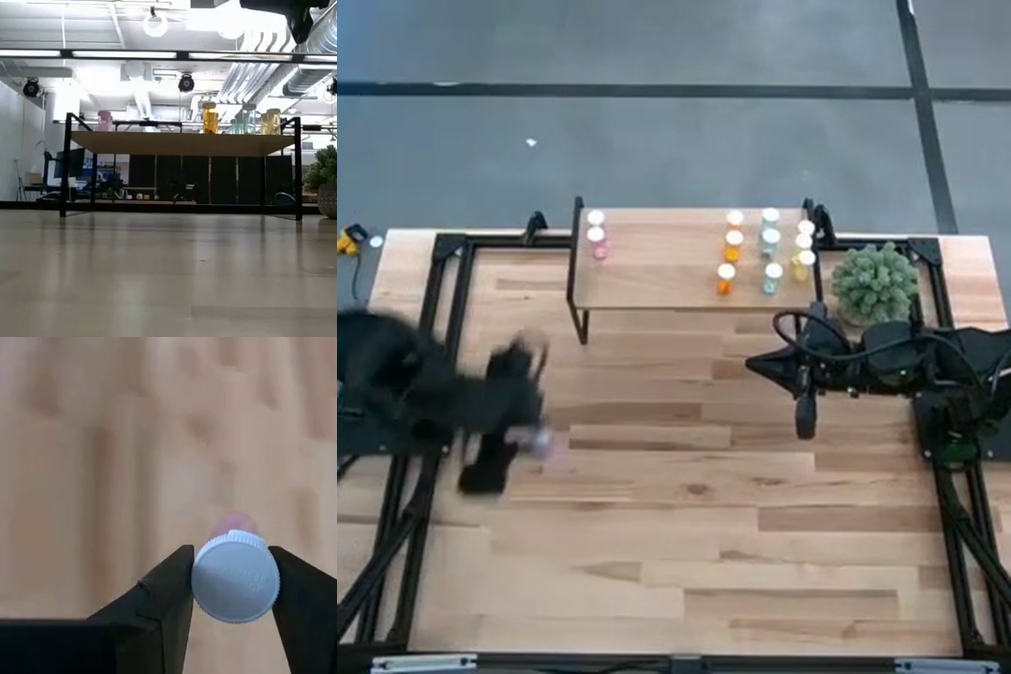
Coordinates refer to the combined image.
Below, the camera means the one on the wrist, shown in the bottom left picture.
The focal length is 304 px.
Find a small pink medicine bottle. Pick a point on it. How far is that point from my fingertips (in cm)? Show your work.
Where the fingertips would meet: pixel (235, 560), depth: about 11.0 cm
Small pink medicine bottle: pixel (235, 575), depth: about 8.8 cm
Forward = object depth - fingertip depth = 8.8 - 11.0 = -2.2 cm
Right of the fingertips: about -0.2 cm
Down from the fingertips: about 0.0 cm
Total distance = sqrt(forward^2 + right^2 + down^2) = sqrt((-2.2)^2 + (-0.2)^2 + 0.0^2) = 2.2 cm
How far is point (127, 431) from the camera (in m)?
0.40
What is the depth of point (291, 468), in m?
0.41
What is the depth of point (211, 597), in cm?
8.9
